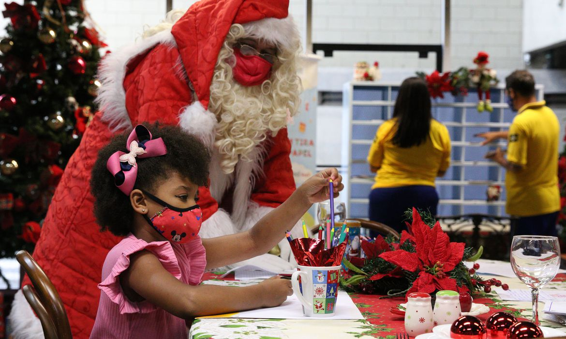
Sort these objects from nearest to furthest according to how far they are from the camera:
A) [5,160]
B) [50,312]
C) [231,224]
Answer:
1. [50,312]
2. [231,224]
3. [5,160]

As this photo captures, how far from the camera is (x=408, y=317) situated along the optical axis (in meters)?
0.99

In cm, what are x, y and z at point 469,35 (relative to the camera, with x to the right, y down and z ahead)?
(208, -150, 651)

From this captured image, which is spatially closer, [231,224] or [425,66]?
[231,224]

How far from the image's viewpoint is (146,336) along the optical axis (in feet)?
4.01

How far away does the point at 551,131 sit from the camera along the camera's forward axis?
3.73 meters

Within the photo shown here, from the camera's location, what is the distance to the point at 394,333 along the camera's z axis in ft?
3.24

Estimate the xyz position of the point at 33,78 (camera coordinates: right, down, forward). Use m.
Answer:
(-1.53, -0.56, 3.58)

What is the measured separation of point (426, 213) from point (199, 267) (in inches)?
21.9

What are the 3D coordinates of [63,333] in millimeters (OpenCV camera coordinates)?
(-458, 342, 1222)

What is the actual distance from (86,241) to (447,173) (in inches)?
178

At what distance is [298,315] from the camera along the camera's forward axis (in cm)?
111

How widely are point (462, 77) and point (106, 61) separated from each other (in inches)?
163

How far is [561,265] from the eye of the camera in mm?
2174

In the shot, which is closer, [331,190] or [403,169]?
[331,190]

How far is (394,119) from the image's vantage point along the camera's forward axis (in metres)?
3.60

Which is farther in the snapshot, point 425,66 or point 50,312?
point 425,66

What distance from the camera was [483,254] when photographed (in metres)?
3.18

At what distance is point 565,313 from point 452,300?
0.23 meters

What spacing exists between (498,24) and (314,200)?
19.4 feet

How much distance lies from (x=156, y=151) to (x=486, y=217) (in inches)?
100

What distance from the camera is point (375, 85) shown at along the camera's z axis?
222 inches

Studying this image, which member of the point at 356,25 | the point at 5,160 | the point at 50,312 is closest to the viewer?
the point at 50,312
